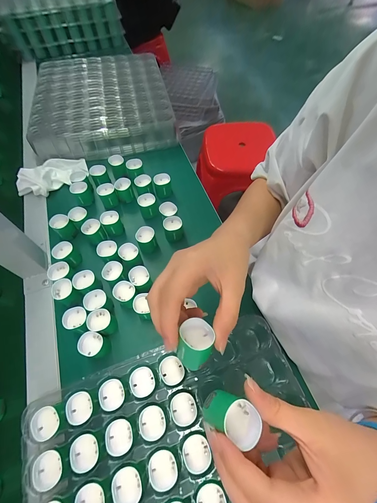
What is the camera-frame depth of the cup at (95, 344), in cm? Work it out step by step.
Edge pixels: (77, 344), (110, 344)
True size across the line of sight ~ 4.4 cm
Apparent size = 110 - 77 = 33 px
Focal length ~ 230 px
Depth = focal length * true size / apparent size = 230 * 4.4 / 33 = 30.7 cm
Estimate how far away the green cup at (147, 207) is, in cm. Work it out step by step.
Edge pixels: (144, 193), (152, 218)
True size across the line of sight ~ 4.6 cm
Apparent size = sqrt((152 - 144)**2 + (218 - 193)**2) = 26 px
Depth = focal length * true size / apparent size = 230 * 4.6 / 26 = 40.7 cm
